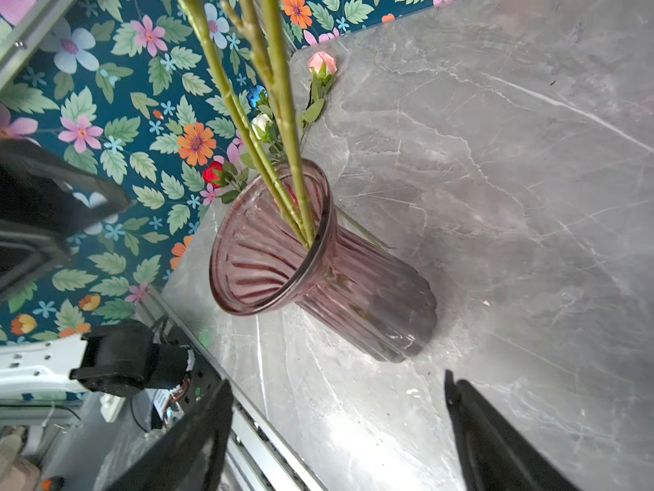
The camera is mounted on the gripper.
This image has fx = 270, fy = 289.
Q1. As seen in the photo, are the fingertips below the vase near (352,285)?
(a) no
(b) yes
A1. b

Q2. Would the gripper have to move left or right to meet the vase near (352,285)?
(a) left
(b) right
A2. b

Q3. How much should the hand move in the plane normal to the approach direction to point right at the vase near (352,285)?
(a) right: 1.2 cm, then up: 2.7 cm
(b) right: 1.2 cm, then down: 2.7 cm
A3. b

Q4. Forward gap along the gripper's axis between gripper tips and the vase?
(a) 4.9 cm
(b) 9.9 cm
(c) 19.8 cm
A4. b

